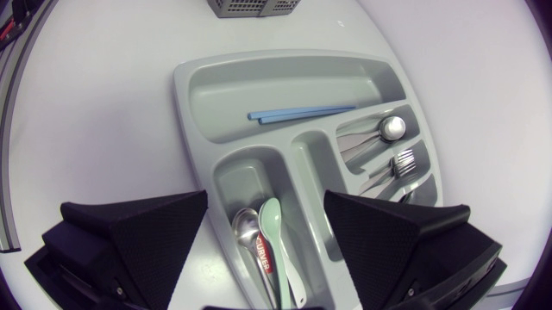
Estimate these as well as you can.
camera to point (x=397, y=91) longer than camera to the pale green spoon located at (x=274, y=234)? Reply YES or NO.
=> YES
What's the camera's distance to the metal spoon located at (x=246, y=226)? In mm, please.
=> It's roughly 152 mm from the lens.
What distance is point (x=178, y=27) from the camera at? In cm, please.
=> The depth is 19.4 cm.
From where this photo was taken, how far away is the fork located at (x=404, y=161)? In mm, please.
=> The depth is 280 mm.
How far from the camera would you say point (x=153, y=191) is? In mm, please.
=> 141 mm or so.
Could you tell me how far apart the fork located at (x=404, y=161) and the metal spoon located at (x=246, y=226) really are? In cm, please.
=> It comes to 28.8 cm.
